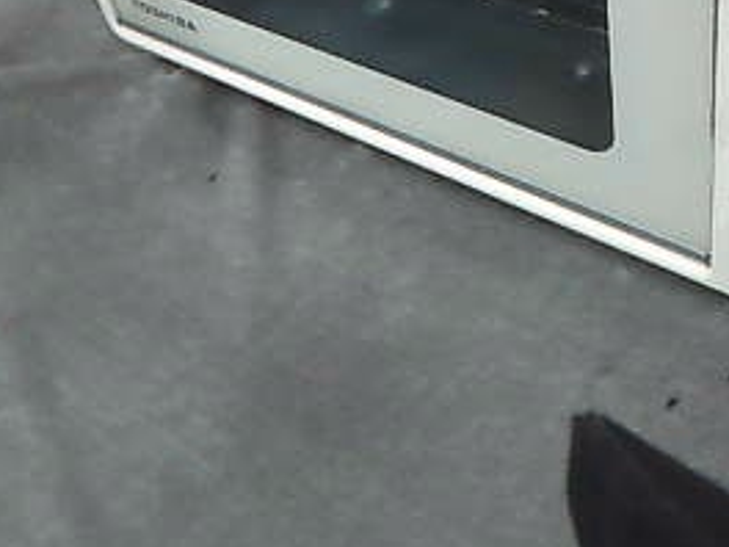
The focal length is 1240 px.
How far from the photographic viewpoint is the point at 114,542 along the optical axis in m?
0.444

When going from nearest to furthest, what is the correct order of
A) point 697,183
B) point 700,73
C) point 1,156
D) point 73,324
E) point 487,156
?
point 700,73 < point 697,183 < point 487,156 < point 73,324 < point 1,156

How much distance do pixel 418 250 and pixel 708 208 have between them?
0.122 m

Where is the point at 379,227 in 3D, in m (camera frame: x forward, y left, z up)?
(0.510, -0.006, 0.019)

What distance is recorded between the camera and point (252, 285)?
50.3 centimetres

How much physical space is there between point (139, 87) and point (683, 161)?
0.280 m

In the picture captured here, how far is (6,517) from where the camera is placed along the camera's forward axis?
0.456 metres

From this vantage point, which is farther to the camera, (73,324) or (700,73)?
(73,324)

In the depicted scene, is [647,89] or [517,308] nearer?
[647,89]

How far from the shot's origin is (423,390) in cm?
46.2

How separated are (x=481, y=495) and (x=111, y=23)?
0.904 ft

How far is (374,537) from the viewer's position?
43.1 cm

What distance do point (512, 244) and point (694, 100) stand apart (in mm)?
127

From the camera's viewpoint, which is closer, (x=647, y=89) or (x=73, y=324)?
(x=647, y=89)

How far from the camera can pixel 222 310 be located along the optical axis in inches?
19.58

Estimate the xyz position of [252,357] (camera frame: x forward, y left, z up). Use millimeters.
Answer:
(482, 43, -33)

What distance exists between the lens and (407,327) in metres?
0.479

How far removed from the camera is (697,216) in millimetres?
421

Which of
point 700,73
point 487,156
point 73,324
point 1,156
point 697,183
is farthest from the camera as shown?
point 1,156

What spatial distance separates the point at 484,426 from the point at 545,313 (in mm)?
52

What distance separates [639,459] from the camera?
115mm

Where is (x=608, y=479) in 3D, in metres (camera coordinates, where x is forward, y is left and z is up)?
(0.116, -0.021, -0.018)

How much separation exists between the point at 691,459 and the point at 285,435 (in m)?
0.136
